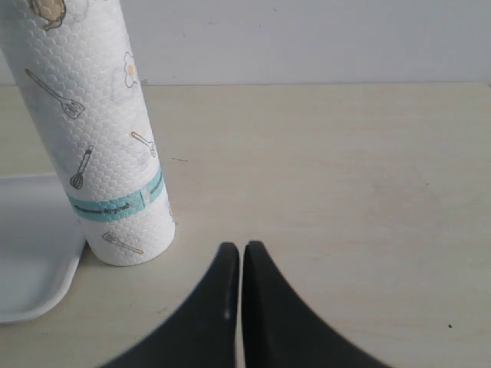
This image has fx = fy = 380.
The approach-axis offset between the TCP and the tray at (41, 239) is 227 mm.
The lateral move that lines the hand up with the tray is 196 mm left.
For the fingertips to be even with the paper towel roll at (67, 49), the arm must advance 140 mm.
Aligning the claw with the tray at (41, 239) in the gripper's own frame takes 196 mm left and 125 mm down.
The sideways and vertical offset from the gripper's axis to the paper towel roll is 105 mm left and 59 mm up.
